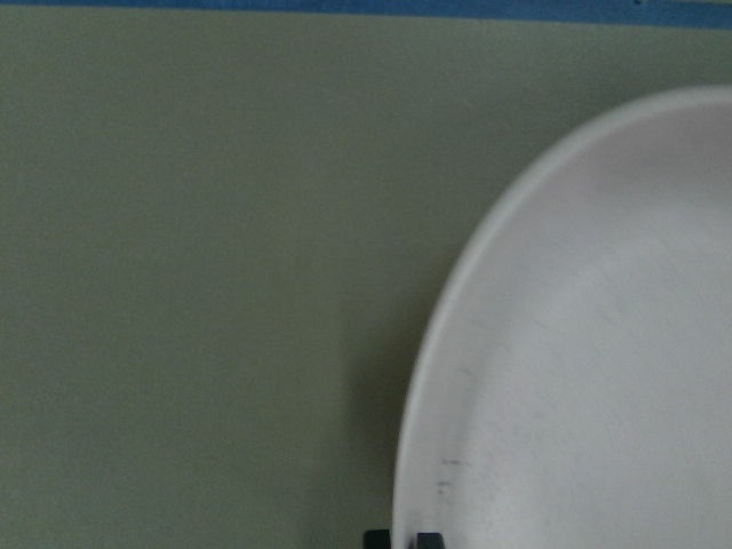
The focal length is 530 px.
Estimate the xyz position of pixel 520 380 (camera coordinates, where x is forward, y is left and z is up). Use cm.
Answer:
(16.8, -4.9, -3.2)

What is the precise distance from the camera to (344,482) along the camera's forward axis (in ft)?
0.55

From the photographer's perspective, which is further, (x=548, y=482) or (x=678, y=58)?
(x=678, y=58)

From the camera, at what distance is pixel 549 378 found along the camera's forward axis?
17.0cm

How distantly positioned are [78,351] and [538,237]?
0.470ft

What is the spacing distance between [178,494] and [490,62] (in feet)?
0.56

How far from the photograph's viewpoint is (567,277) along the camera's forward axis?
17.2cm

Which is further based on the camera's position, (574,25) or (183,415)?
(574,25)

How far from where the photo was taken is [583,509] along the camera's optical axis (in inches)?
6.58

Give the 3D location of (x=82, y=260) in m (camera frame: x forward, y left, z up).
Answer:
(0.157, 0.084, 0.005)

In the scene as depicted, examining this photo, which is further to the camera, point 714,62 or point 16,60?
point 714,62

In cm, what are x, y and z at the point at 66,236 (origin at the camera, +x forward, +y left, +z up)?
(15.6, 8.8, 1.2)

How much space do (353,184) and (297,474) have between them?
0.09m

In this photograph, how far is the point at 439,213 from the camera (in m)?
0.17

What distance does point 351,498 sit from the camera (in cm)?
16.7

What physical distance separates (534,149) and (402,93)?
49 mm

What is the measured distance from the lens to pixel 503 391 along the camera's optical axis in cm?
16.7

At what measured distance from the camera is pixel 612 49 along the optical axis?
0.615 feet

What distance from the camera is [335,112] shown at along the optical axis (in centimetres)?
17.1

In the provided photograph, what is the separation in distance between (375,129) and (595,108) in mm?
79

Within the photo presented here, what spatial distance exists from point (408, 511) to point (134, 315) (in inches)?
3.97
